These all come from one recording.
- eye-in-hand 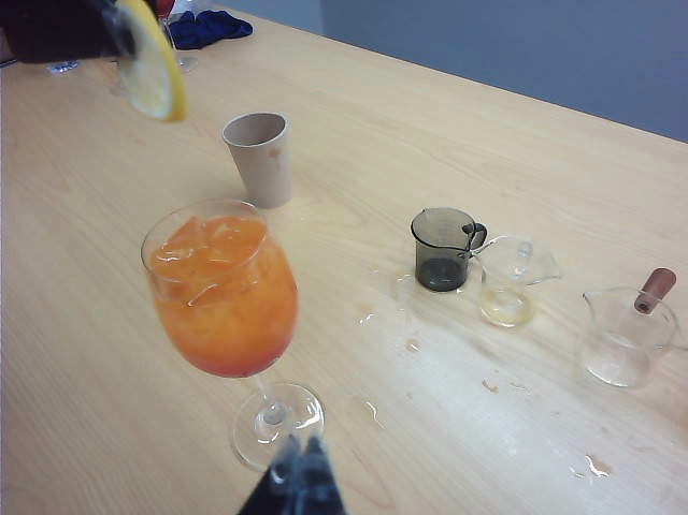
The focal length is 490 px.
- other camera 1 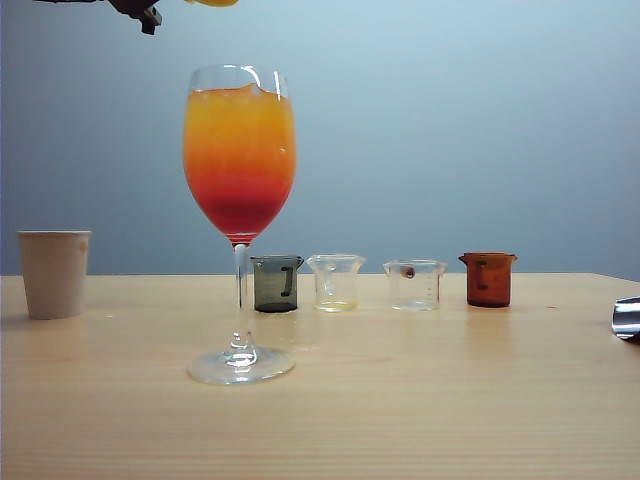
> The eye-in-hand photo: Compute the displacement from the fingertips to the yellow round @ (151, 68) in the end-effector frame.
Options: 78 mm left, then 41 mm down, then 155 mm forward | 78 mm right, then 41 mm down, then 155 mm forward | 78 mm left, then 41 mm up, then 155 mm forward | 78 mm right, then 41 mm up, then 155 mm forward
78 mm left, then 41 mm up, then 155 mm forward
